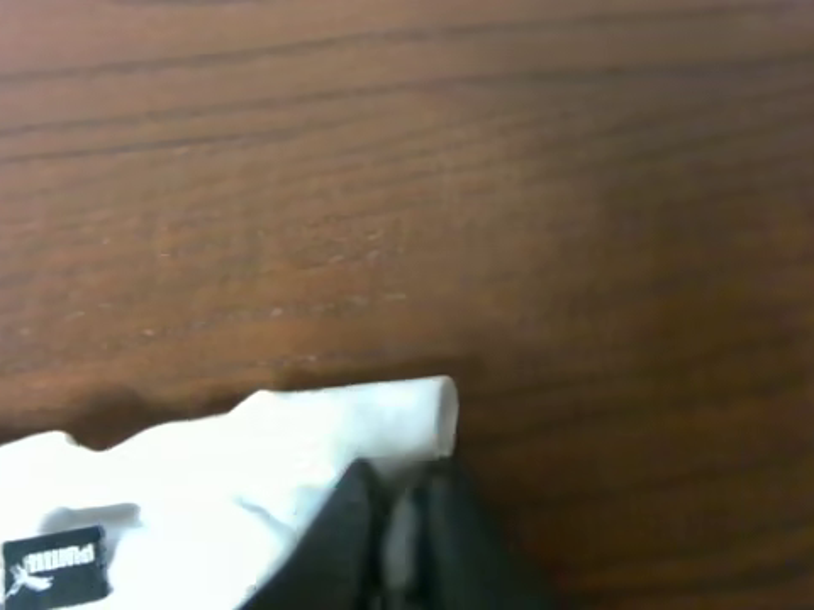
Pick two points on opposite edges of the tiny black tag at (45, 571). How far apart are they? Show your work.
Actual size ≈ 1.8 cm
Edges: (5, 576), (102, 564)
Size in pixels = √((102 - 5)² + (576 - 564)²) = 98 px
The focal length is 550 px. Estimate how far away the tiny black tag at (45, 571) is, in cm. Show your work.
Distance from the camera = focal length × actual size / size in pixels = 550 × 1.8 / 98 = 10.1 cm
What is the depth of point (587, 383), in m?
0.10
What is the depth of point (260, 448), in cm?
10.3
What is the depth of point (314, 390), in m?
0.11
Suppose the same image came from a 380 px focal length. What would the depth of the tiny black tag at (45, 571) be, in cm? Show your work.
Distance from the camera = focal length × actual size / size in pixels = 380 × 1.8 / 98 = 7.0 cm
